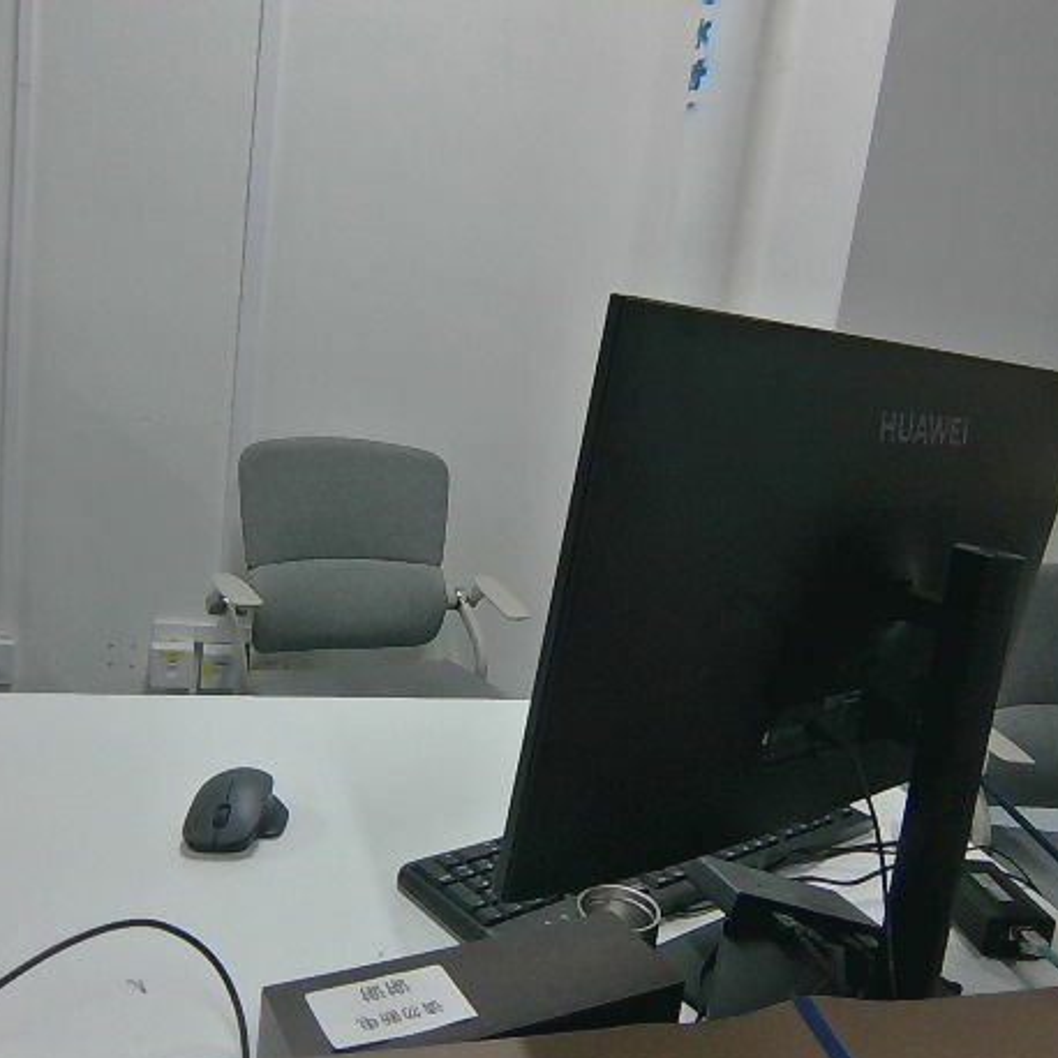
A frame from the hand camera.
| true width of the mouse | 7.1 cm |
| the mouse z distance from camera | 83.4 cm |
